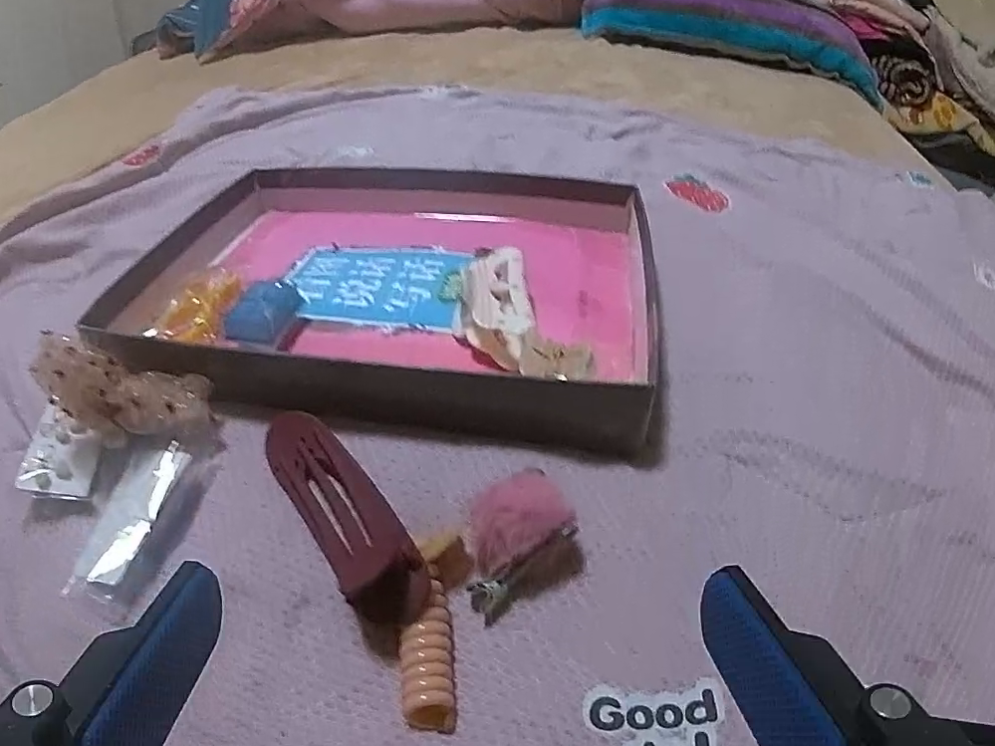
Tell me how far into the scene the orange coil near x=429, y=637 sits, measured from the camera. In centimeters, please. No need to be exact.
20 centimeters.

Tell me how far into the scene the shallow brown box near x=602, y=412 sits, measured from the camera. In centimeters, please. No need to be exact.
25 centimeters.

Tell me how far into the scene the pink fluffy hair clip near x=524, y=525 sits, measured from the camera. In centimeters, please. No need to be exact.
21 centimeters.

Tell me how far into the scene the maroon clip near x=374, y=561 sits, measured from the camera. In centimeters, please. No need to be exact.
20 centimeters.

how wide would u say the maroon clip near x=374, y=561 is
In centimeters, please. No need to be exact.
3 centimeters.

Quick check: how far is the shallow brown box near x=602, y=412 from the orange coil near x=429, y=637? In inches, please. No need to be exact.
5 inches.

